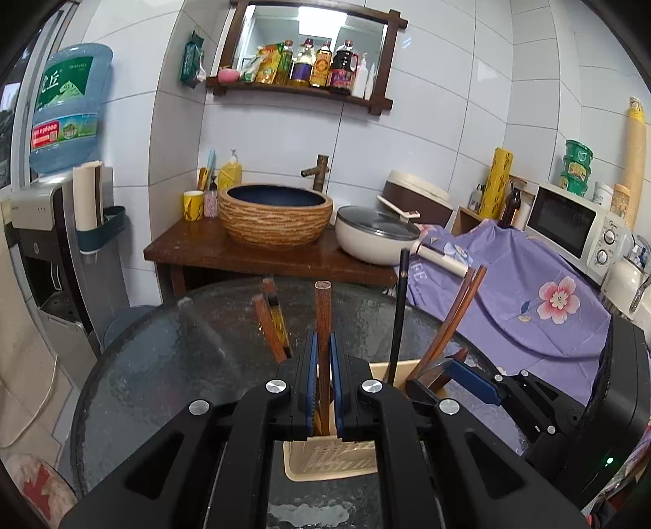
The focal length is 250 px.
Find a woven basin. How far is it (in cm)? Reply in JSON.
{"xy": [274, 217], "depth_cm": 65.3}
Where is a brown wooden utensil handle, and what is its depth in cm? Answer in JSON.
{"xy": [322, 317], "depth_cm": 13.3}
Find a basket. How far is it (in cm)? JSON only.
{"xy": [329, 464], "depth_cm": 19.1}
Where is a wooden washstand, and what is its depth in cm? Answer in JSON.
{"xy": [244, 252], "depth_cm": 70.9}
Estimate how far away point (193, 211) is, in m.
0.853
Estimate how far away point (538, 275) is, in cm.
63.5
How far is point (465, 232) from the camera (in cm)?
112.4
